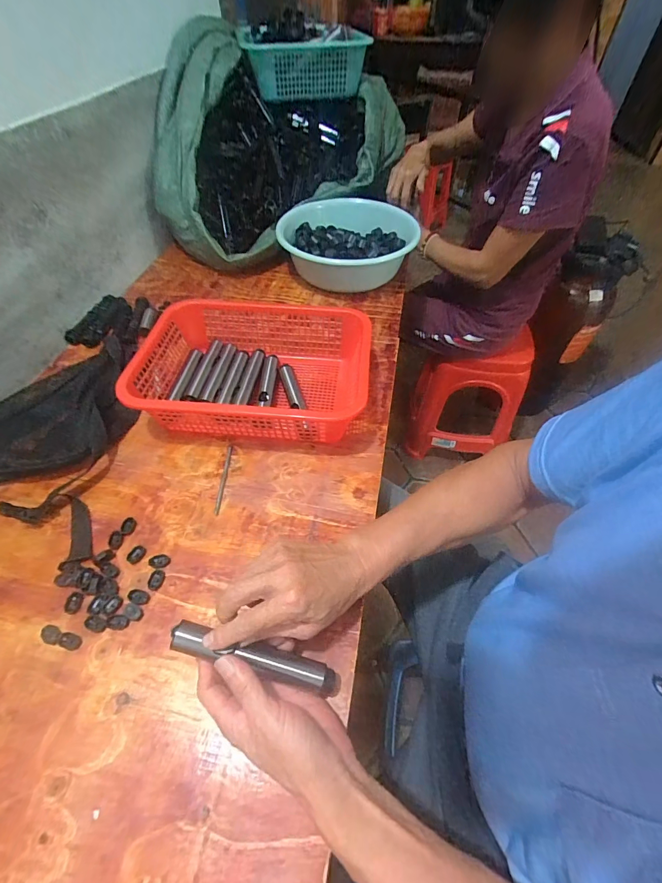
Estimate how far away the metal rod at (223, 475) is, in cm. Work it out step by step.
Edges: (231, 444), (216, 515)
Real size ≈ 9.9 cm
Size in pixels = √((231 − 216)² + (515 − 444)²) = 73 px
Focal length ≈ 370 px
Depth = focal length × real size / size in pixels = 370 × 9.9 / 73 = 50.2 cm
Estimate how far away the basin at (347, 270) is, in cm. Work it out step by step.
Edges: (276, 238), (420, 238)
Real size ≈ 32.1 cm
Size in pixels = 420 − 276 = 144 px
Depth = focal length × real size / size in pixels = 370 × 32.1 / 144 = 82.5 cm
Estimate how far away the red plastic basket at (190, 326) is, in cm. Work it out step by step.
Edges: (116, 382), (368, 396)
Real size ≈ 39.4 cm
Size in pixels = √((368 − 116)² + (396 − 382)²) = 252 px
Depth = focal length × real size / size in pixels = 370 × 39.4 / 252 = 57.8 cm
